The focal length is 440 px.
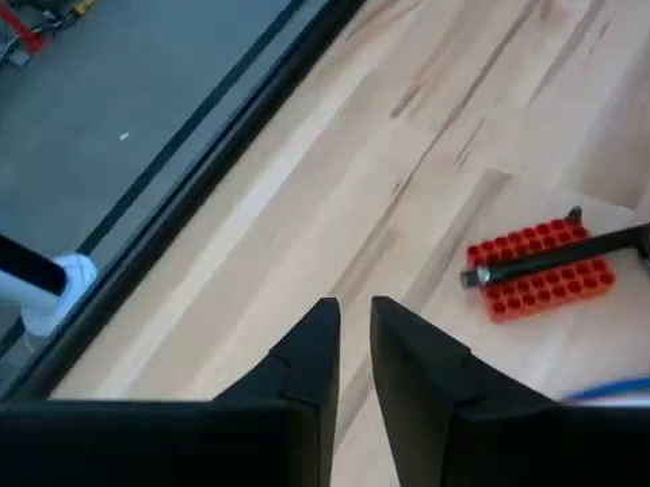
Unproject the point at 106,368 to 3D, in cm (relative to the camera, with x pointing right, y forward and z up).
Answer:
(-16.1, 31.3, -9.2)

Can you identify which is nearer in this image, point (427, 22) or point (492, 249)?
point (492, 249)

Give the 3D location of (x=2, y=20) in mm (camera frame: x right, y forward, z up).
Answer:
(-1835, 2396, 1266)

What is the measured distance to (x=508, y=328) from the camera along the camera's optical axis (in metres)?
0.249

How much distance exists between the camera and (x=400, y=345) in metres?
0.081

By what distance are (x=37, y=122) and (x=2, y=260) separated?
46.67 inches

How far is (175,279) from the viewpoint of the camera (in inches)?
13.09

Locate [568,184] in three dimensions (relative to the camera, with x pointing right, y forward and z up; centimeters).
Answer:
(15.1, 27.8, 3.7)

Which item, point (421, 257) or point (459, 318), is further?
point (421, 257)

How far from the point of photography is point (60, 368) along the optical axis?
0.318 m

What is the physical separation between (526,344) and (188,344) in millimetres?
215

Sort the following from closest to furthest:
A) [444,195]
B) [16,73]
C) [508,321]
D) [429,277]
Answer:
1. [508,321]
2. [429,277]
3. [444,195]
4. [16,73]

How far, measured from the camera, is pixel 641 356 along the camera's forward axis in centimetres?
22.5

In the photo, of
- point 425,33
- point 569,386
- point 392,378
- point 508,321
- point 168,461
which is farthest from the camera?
point 425,33

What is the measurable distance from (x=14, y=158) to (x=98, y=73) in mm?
569

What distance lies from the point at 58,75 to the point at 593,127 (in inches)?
102.21

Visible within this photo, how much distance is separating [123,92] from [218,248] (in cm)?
194.4

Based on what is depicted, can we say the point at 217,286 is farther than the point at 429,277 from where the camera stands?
Yes

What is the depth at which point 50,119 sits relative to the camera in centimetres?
203.7

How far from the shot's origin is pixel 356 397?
0.836 ft

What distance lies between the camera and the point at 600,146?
283 mm

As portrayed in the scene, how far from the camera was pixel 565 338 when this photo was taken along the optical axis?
9.38 inches

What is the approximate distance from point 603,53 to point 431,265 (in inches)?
7.86
